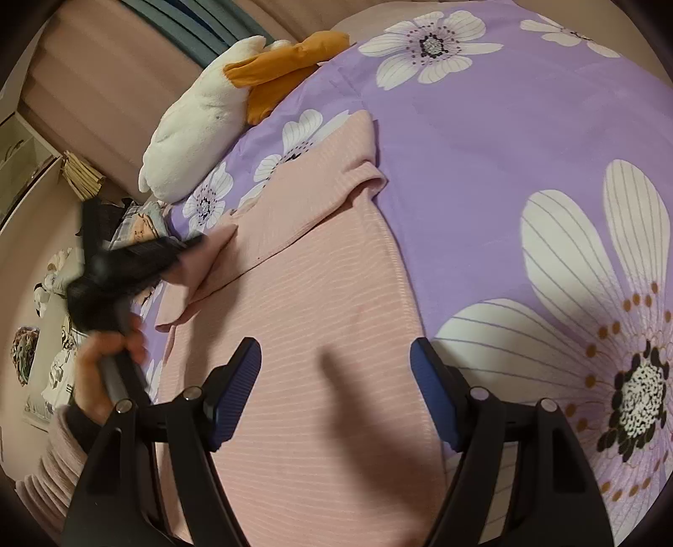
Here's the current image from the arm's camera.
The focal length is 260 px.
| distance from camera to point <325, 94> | 371 millimetres |
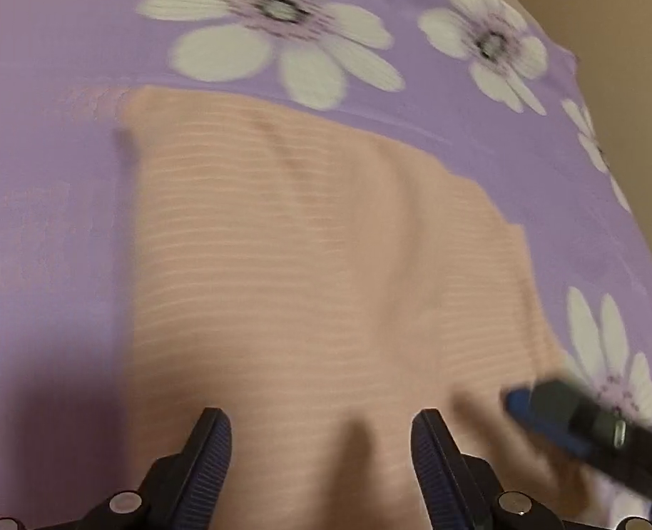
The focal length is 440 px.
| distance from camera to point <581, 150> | 545 millimetres |
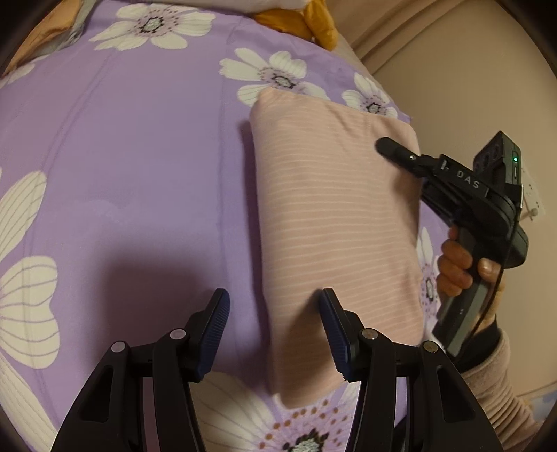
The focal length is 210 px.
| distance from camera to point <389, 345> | 66 millimetres |
